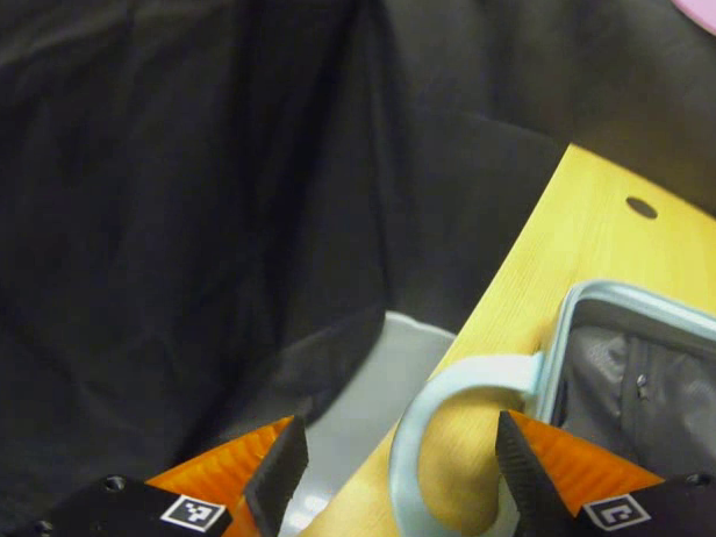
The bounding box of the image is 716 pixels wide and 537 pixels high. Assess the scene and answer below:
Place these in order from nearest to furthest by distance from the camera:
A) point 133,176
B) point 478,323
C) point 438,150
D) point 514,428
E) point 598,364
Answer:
1. point 514,428
2. point 598,364
3. point 478,323
4. point 133,176
5. point 438,150

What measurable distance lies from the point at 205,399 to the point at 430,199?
0.647 m

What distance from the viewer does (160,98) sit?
1.047ft

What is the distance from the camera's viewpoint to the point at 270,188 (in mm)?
562

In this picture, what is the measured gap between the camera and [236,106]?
1.355 ft

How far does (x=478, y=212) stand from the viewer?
0.733 m

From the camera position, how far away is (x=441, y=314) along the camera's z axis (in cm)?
102.3

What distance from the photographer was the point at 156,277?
0.433 metres

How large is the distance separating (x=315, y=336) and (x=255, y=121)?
21.81 inches

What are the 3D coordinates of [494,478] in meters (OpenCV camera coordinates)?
(0.069, 0.129, 0.160)

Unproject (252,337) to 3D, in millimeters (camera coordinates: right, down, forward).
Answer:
(-202, 148, 678)

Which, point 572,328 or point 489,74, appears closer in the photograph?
point 572,328

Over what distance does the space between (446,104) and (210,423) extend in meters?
0.829

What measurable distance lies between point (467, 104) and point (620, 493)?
26.83 inches

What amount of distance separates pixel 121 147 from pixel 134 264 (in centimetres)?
16.0

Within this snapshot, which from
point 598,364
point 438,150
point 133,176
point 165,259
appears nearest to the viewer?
point 598,364

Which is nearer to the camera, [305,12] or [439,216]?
[305,12]

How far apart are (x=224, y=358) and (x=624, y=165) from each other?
0.801m

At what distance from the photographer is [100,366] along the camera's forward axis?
0.396 meters

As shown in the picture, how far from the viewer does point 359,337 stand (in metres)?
0.916

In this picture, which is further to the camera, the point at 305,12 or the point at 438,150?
the point at 438,150

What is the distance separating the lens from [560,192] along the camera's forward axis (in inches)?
16.49

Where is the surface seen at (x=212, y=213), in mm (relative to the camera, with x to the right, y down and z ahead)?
(-199, -83, 472)
